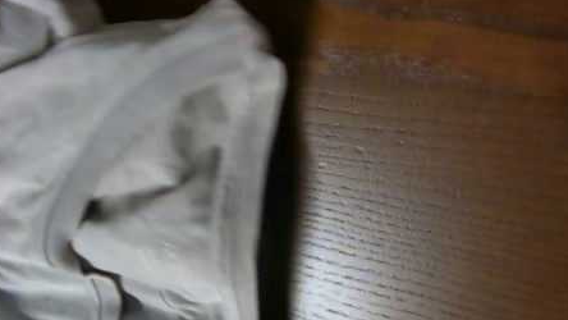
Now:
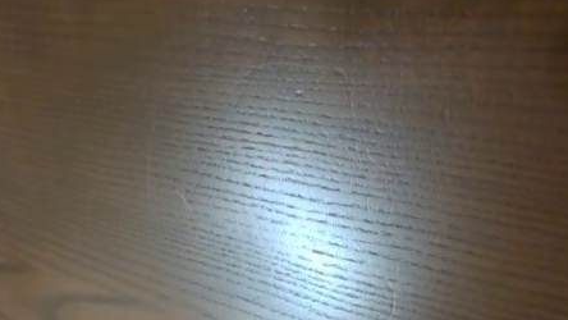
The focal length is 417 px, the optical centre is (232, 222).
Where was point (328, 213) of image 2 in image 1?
[344, 275]
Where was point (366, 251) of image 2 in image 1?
[379, 314]
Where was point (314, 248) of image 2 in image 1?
[329, 308]
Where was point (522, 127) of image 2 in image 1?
[529, 211]
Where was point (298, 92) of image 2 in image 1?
[321, 165]
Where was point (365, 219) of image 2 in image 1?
[379, 284]
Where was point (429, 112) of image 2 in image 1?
[442, 191]
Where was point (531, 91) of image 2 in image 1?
[537, 180]
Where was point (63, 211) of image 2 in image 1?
hidden
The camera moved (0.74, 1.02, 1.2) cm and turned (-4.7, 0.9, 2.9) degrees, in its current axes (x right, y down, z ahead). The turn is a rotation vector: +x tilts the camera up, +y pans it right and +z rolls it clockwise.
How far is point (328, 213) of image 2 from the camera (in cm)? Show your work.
Match in image 1: (344, 275)
Lens distortion: small
Without the rotation = (344, 275) rotated by (4.7, -0.9, -2.9) degrees = (338, 235)
Parallax in y = 235 - 213 = 22 px
Pixels from centre = 235 - 222 = 13 px
Depth = (focal length * move down - pixels from centre * move ahead) / parallax = (417 * 1.02 - 13 * 1.2) / 22 = (425.34 - 15.6) / 22 = 409.74 / 22 = 18.6 cm
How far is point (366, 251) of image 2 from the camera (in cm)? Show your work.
Match in image 1: (379, 314)
Lens distortion: small
Without the rotation = (379, 314) rotated by (4.7, -0.9, -2.9) degrees = (373, 271)
Parallax in y = 271 - 251 = 20 px
Pixels from centre = 271 - 222 = 49 px
Depth = (focal length * move down - pixels from centre * move ahead) / parallax = (417 * 1.02 - 49 * 1.2) / 20 = (425.34 - 58.8) / 20 = 366.54 / 20 = 18.3 cm
